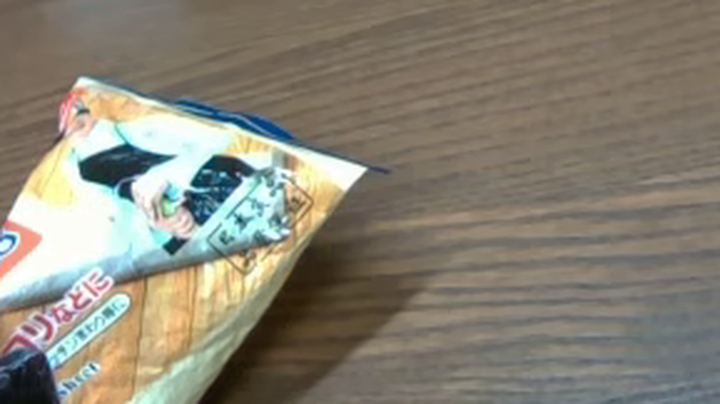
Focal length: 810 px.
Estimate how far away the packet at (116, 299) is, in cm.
21.6
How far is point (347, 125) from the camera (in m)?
0.323
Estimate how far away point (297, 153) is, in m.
0.229
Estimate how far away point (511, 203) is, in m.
0.273
